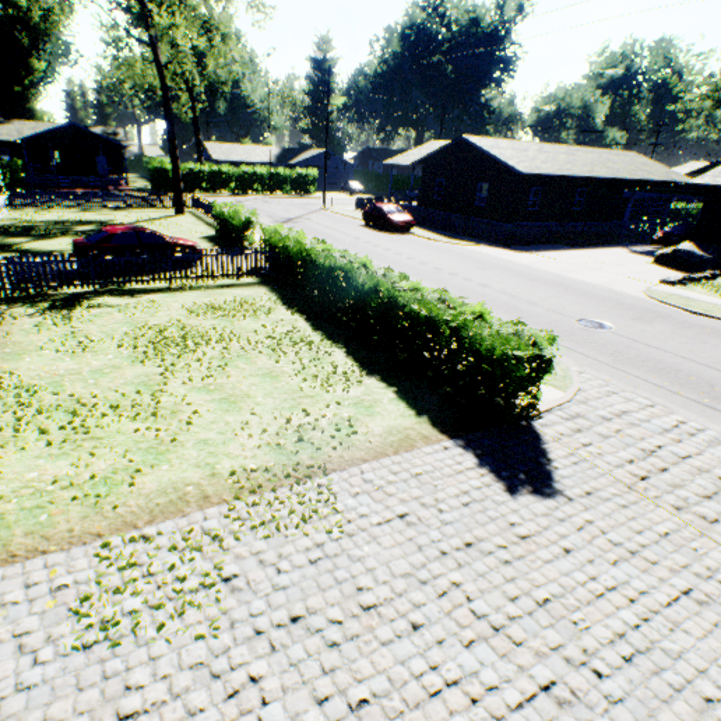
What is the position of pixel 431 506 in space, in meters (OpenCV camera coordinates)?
(1.03, 2.16, 6.75)

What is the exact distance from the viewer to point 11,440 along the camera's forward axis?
7.28 m

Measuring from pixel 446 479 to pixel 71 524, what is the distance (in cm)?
544

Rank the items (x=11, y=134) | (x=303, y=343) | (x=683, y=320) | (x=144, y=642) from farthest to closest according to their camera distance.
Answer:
(x=11, y=134), (x=683, y=320), (x=303, y=343), (x=144, y=642)

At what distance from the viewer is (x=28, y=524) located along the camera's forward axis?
5.75m

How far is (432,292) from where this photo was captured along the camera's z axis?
11185 millimetres

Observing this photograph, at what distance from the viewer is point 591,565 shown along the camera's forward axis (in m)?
6.03

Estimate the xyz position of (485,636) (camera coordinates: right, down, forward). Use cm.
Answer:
(134, 298, 500)

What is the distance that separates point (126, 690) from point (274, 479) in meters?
3.14

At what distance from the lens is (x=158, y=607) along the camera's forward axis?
4.88 m

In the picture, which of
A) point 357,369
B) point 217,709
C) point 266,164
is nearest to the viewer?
point 217,709

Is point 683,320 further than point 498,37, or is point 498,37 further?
point 498,37

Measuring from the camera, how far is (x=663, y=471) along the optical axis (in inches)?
315

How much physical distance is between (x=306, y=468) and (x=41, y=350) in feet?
25.7

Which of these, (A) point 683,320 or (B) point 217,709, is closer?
(B) point 217,709

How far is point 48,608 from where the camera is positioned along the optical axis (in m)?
4.77

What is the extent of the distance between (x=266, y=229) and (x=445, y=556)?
52.4 ft

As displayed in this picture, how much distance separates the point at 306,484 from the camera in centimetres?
696

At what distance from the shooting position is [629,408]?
393 inches

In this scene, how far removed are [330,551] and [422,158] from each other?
37827mm

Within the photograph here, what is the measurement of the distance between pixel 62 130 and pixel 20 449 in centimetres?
5583

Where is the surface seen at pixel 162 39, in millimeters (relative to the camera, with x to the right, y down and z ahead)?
(-13889, -22455, 30052)

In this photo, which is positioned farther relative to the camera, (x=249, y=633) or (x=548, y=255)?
(x=548, y=255)
